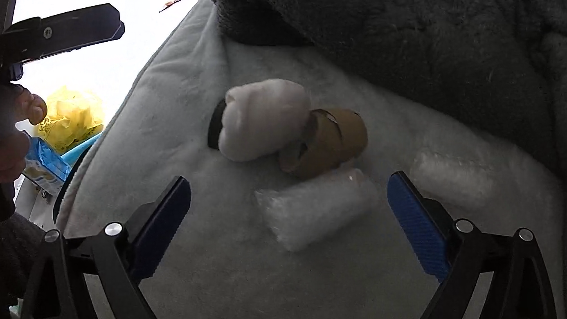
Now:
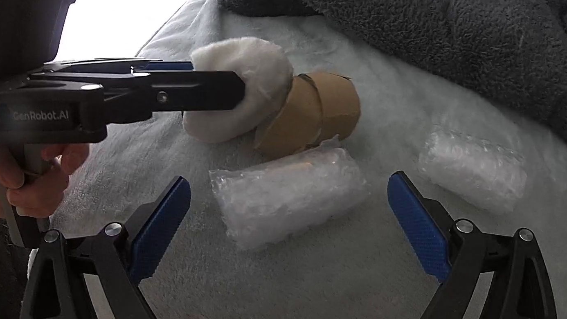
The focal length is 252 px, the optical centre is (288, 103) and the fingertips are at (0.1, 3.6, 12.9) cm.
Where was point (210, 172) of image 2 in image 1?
[256, 192]
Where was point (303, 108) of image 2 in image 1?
[329, 142]
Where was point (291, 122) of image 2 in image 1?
[319, 152]
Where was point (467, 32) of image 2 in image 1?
[446, 69]
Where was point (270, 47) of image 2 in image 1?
[297, 88]
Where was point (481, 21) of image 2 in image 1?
[457, 60]
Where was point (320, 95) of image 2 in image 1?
[341, 131]
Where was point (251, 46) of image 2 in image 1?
[284, 89]
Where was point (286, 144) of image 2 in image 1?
[314, 168]
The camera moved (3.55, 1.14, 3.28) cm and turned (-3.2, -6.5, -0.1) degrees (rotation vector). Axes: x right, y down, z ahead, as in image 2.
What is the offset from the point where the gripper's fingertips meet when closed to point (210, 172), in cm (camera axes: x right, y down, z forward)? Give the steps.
Same point in image 1: (256, 192)
Lens distortion: small
Without the rotation = (256, 192) rotated by (3.2, 6.5, 0.1) degrees = (285, 176)
Disparity in x = 285 - 210 = 75 px
Pixels from centre = 285 - 288 = -3 px
Depth = (focal length × move right - pixels from centre × move ahead) / disparity = (252 × 3.55 - (-3) × 3.28) / 75 = (894.6 - (-9.84)) / 75 = 904.44 / 75 = 12.1 cm
Right of the camera ≈ -4.0 cm
Down from the camera ≈ 3.5 cm
From the fingertips = (right, down, depth) - fingertips = (-4.0, 3.5, 12.1) - (0.1, 3.6, 12.9) = (-4.1, -0.1, -0.8) cm
Between the fingers? maybe
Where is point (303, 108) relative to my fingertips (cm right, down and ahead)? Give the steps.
Same point in image 1: (329, 142)
Lens distortion: small
Without the rotation = (329, 142) rotated by (3.2, 6.5, 0.1) degrees = (359, 129)
Disparity in x = 359 - 303 = 56 px
Pixels from centre = 359 - 288 = 71 px
Depth = (focal length × move right - pixels from centre × move ahead) / disparity = (252 × 3.55 - 71 × 3.28) / 56 = (894.6 - 232.88) / 56 = 661.72 / 56 = 11.8 cm
Right of the camera = (x - centre x) × depth / focal length = (303 - 288) × 11.8 / 252 = 0.7 cm
Down from the camera = (y - centre y) × depth / focal length = (108 - 103) × 11.8 / 252 = 0.2 cm
From the fingertips = (right, down, depth) - fingertips = (0.7, 0.2, 11.8) - (0.1, 3.6, 12.9) = (0.6, -3.4, -1.1) cm
Between the fingers? no
